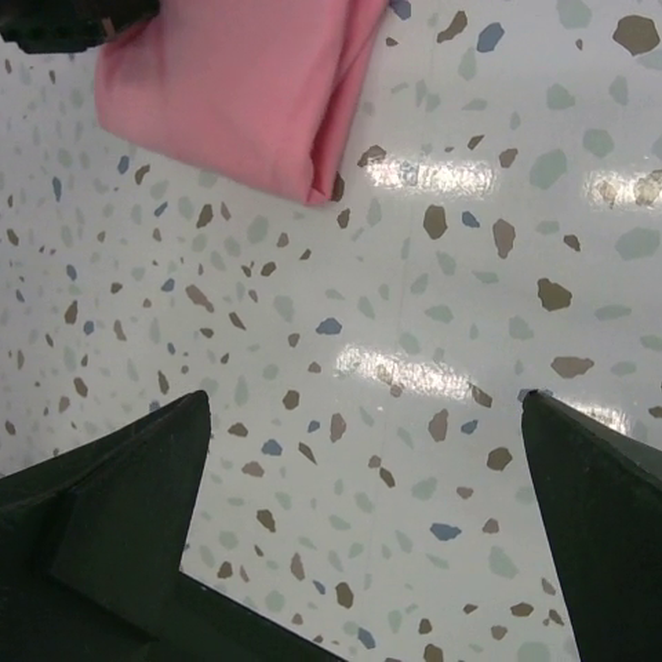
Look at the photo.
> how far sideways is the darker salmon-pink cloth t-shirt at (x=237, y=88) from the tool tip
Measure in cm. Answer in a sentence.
Laterally, the darker salmon-pink cloth t-shirt at (x=237, y=88) lies away from the gripper tips by 8.1 centimetres left.
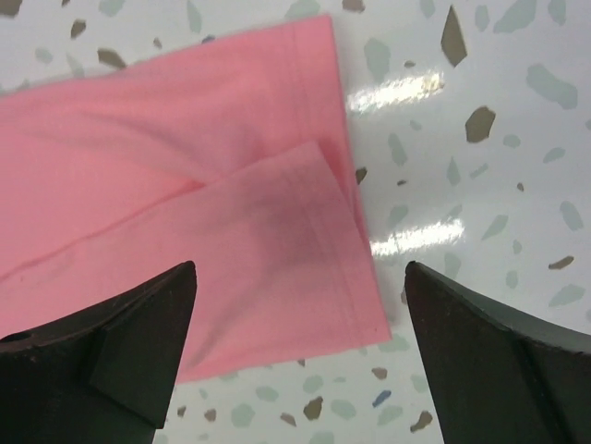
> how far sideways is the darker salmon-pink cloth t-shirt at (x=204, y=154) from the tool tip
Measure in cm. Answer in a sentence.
Laterally, the darker salmon-pink cloth t-shirt at (x=204, y=154) lies away from the gripper tips by 5.3 centimetres left.
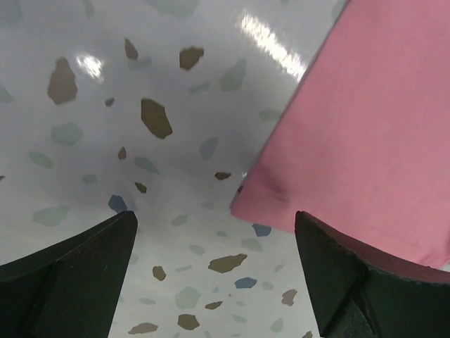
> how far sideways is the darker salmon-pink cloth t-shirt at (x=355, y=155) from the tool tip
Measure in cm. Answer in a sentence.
Laterally, the darker salmon-pink cloth t-shirt at (x=355, y=155) lies away from the gripper tips by 8.0 centimetres right.
